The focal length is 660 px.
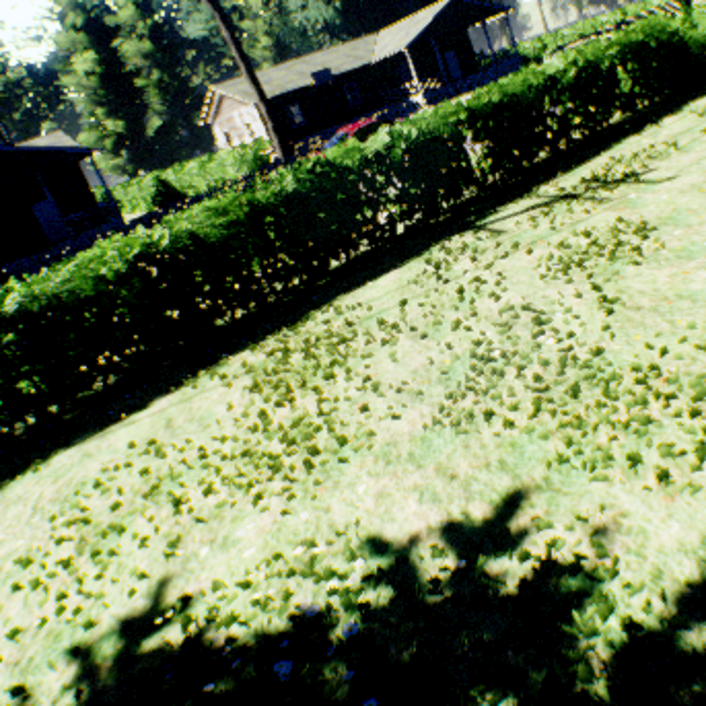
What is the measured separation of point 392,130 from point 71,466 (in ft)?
25.2

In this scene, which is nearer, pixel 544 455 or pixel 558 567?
pixel 558 567

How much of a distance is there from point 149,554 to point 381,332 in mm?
3837

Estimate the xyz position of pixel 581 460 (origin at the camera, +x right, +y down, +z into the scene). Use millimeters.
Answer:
(1668, 760, 4799)

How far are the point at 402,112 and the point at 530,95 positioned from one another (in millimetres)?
41745

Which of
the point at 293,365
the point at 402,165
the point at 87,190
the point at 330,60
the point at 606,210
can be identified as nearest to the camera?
the point at 293,365

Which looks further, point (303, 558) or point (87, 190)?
point (87, 190)

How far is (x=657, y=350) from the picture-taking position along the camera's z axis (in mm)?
5634

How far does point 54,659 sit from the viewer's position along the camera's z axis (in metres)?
5.34

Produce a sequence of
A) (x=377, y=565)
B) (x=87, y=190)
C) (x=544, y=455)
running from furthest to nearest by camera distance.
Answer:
(x=87, y=190) > (x=544, y=455) > (x=377, y=565)

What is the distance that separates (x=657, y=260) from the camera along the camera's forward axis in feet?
23.9

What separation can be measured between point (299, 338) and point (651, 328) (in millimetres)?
4967

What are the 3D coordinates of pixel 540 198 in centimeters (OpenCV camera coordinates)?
(348, -287, 1167)

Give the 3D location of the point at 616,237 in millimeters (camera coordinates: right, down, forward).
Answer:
(3531, -1541, 8391)

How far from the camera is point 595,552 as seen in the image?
396 centimetres

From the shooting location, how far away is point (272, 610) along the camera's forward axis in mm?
4781

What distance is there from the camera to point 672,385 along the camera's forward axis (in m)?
5.11

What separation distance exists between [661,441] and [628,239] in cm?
418

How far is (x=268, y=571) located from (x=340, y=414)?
2099mm

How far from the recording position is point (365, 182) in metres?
12.6

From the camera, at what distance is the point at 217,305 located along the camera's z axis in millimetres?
10917

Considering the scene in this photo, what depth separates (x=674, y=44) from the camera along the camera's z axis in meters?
15.9
